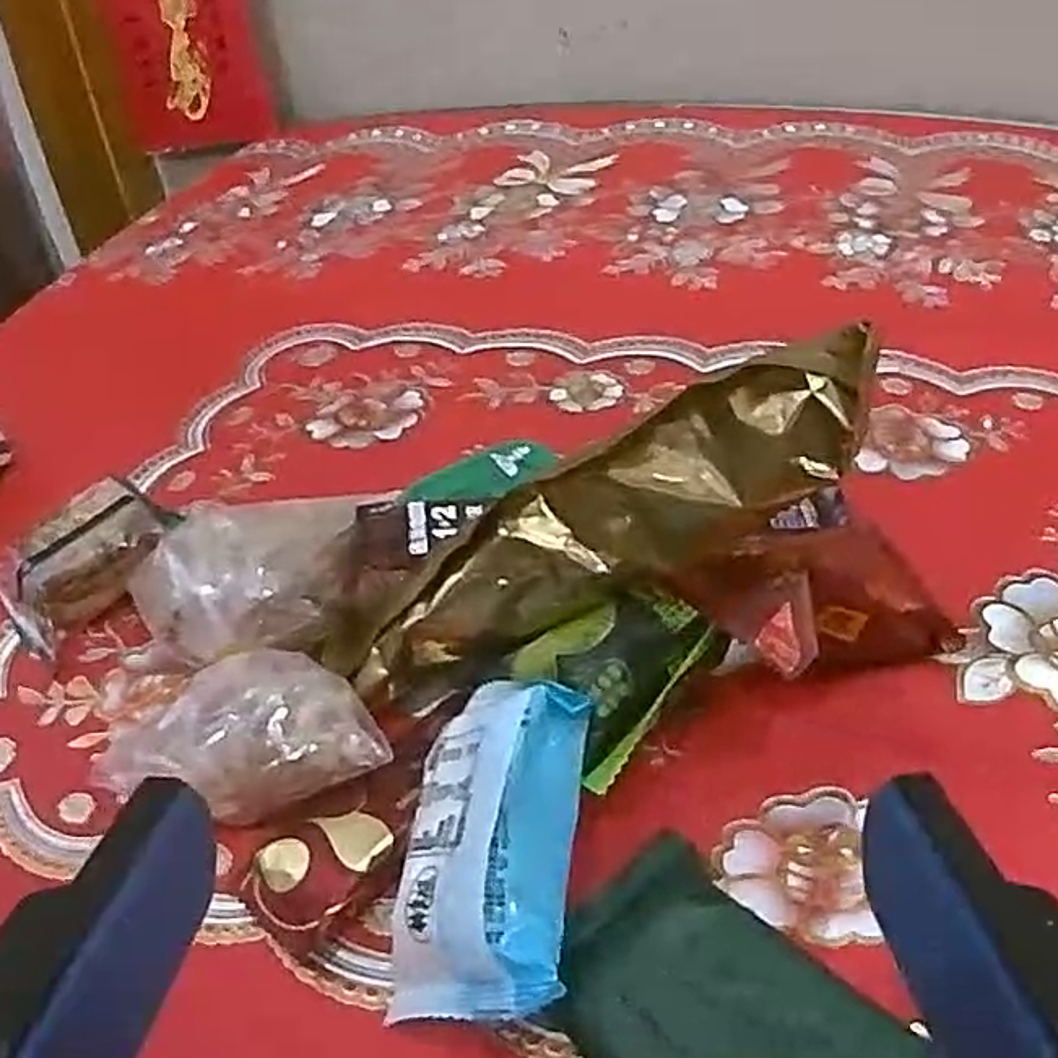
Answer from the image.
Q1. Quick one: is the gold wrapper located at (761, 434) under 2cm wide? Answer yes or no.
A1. No

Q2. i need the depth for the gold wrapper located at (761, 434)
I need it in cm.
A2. About 20.6cm

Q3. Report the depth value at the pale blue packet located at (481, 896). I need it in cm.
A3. About 18.8cm

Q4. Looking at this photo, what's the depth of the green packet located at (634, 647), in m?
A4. About 0.238m

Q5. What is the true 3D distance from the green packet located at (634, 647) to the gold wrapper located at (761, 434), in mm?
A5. About 63mm

